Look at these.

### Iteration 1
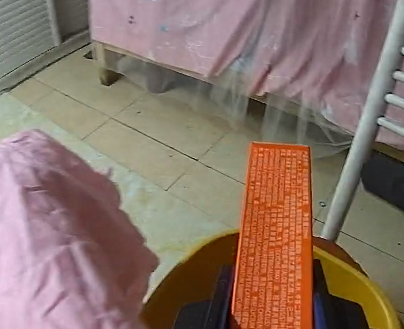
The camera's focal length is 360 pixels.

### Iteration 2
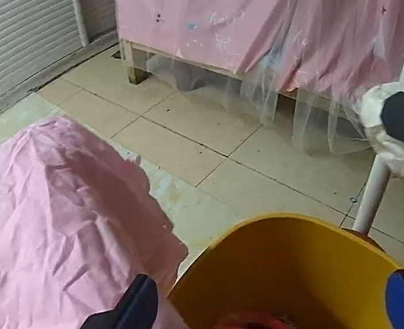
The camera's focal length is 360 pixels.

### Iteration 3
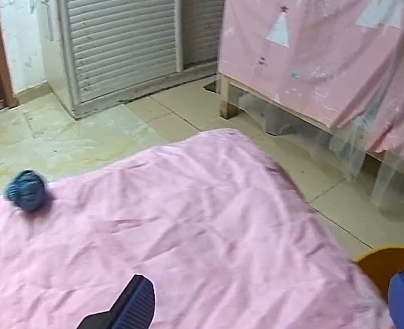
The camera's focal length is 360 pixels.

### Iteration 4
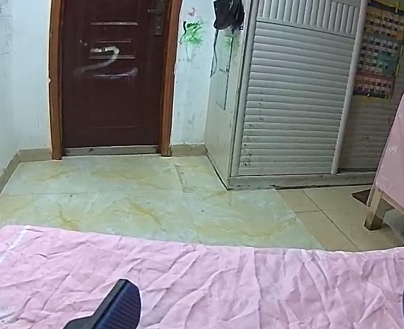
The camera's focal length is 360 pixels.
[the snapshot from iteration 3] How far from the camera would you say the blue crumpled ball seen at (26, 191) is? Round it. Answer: 1 foot
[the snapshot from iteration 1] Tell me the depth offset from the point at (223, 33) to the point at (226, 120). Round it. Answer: 1 foot
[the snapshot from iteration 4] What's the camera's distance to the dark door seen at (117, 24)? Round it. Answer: 8 feet
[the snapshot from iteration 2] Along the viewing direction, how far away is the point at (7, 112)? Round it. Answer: 6 feet
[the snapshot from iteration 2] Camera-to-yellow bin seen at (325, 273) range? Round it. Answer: 1 foot
